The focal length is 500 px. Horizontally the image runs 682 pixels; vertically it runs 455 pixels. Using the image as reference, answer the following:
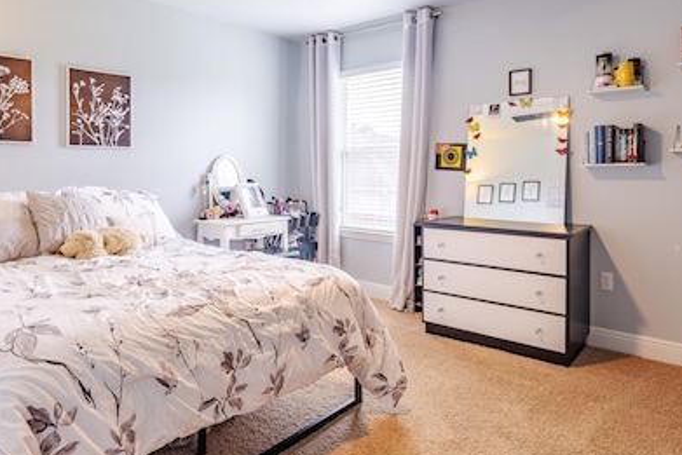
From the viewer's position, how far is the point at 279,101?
4911 mm

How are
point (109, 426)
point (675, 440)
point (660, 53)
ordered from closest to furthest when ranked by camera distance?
point (109, 426) < point (675, 440) < point (660, 53)

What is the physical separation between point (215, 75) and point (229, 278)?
273 cm

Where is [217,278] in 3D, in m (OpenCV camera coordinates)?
(-0.53, 0.21, 2.17)

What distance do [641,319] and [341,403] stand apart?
2.02 metres

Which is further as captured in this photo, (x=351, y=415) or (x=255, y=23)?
(x=255, y=23)

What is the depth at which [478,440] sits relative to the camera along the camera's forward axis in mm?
2252

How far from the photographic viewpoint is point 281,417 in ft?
7.99

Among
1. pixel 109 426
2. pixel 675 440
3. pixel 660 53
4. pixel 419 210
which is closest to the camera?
pixel 109 426

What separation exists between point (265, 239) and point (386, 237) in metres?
1.09

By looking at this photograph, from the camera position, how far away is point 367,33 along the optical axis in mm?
4437

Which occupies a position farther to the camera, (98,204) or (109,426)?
(98,204)

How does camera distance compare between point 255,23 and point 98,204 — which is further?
point 255,23

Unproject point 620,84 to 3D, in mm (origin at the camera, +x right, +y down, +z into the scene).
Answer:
(1739, -897, 3074)

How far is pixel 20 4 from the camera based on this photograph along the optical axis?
10.4 feet

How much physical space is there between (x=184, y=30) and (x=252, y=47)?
713 millimetres

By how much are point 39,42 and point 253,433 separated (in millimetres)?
2851

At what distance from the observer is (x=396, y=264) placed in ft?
14.0

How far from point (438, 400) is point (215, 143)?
2.89 metres

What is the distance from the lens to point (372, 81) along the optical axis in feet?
14.7

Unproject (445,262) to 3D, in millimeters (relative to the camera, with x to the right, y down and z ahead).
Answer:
(727, 232, 3512)

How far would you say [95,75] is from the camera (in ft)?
11.7

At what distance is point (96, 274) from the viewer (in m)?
2.32
